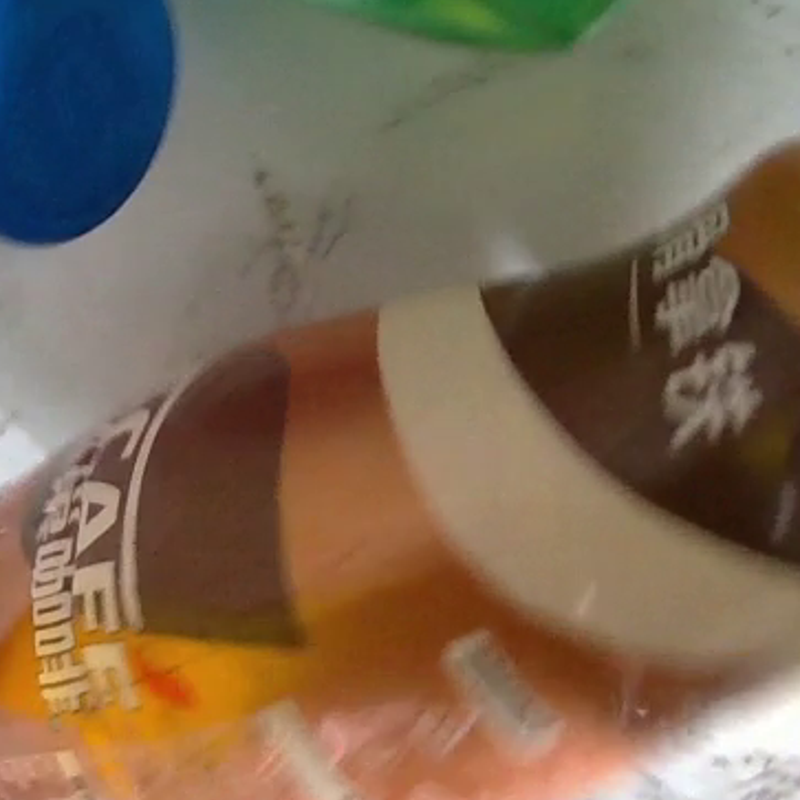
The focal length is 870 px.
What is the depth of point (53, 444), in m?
0.165
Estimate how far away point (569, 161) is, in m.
0.094
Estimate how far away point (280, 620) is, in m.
0.071
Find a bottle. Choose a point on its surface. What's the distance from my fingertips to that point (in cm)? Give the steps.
Where the fingertips would meet: pixel (401, 646), depth ~ 9.3 cm
Bottle: pixel (419, 563), depth ~ 6.7 cm
Ahead = object depth - fingertip depth = 6.7 - 9.3 = -2.6 cm
Right of the fingertips ~ 0.1 cm
Down from the fingertips ~ -1.7 cm
Straight-line distance = sqrt(ahead**2 + right**2 + down**2) = sqrt((-2.6)**2 + 0.1**2 + (-1.7)**2) = 3.1 cm
